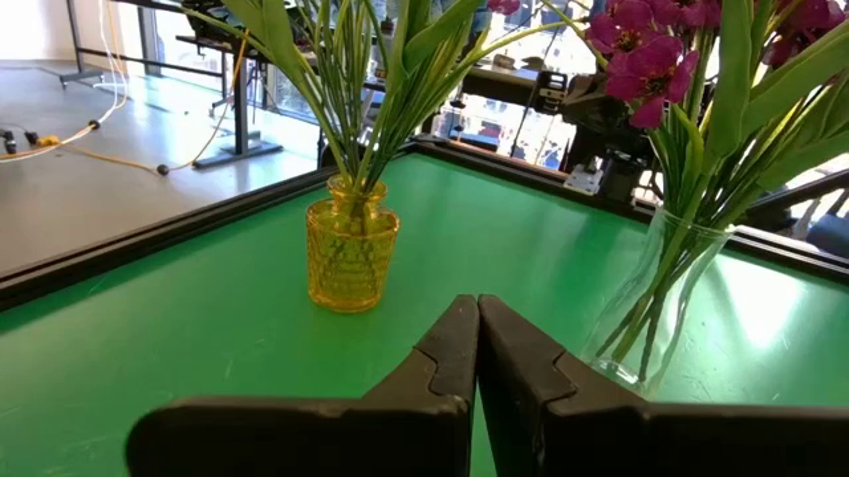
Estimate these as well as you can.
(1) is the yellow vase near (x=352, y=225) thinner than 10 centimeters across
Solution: yes
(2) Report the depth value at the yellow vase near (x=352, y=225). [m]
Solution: 0.32 meters
